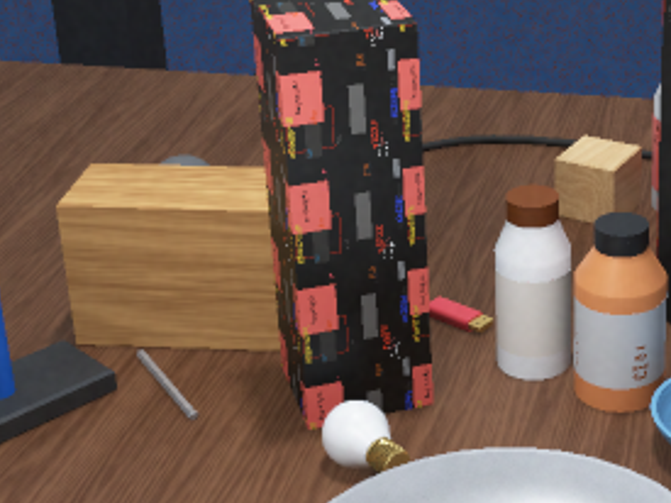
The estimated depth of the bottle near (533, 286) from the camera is 87.4cm.
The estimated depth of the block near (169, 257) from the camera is 93.6cm.
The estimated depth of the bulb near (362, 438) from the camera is 81.7cm.
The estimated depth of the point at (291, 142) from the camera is 79.7cm.
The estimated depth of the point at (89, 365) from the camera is 92.6cm.
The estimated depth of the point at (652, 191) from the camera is 108.6cm.
